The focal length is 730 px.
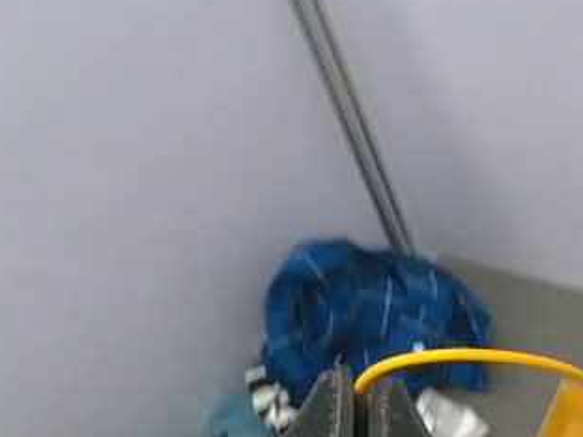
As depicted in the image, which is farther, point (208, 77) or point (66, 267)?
point (208, 77)

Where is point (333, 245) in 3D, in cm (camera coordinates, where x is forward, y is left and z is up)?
(86.2, -5.1, -3.3)

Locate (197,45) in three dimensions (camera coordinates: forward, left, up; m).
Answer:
(0.821, 0.097, 0.181)

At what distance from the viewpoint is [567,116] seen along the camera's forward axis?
739 millimetres

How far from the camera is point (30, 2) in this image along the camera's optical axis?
2.320ft

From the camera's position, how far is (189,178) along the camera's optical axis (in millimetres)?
840

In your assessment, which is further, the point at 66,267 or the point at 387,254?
the point at 387,254

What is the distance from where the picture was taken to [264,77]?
0.884 metres

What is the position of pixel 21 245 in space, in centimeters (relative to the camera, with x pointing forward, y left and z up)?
(73.4, 25.5, -2.8)

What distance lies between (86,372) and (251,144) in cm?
31.7

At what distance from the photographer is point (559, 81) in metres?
0.722

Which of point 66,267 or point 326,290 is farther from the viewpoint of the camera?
point 326,290

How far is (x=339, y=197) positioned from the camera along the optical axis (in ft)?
3.256

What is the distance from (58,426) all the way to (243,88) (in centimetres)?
42.2

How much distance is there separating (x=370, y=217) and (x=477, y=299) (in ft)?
0.753

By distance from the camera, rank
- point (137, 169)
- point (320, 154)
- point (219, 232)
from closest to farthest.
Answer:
1. point (137, 169)
2. point (219, 232)
3. point (320, 154)

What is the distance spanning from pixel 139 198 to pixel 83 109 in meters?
0.108

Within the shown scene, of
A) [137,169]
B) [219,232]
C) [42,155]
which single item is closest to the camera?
[42,155]

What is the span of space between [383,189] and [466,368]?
0.306 metres

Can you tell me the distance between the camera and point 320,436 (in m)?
0.101

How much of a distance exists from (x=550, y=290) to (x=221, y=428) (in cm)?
44.8

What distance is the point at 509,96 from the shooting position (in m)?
0.779

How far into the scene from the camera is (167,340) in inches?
33.69
